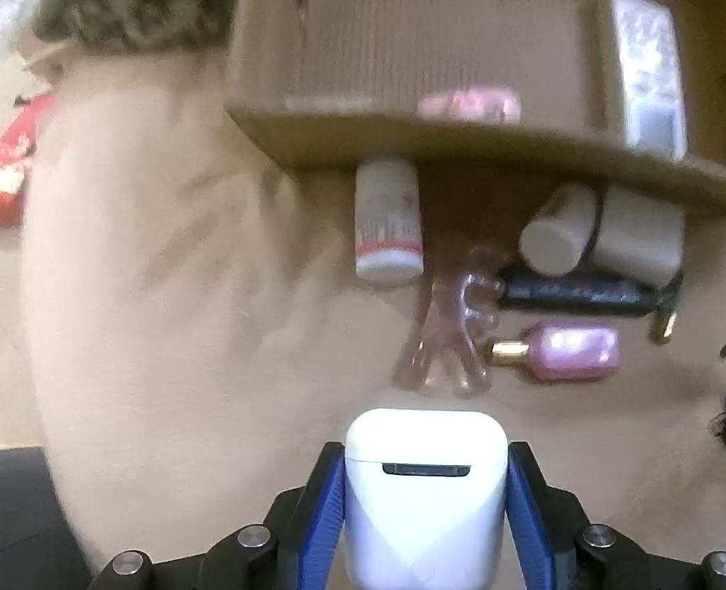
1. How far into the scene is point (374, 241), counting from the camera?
0.170 m
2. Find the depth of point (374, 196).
0.174 m
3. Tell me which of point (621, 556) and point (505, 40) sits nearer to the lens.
point (621, 556)
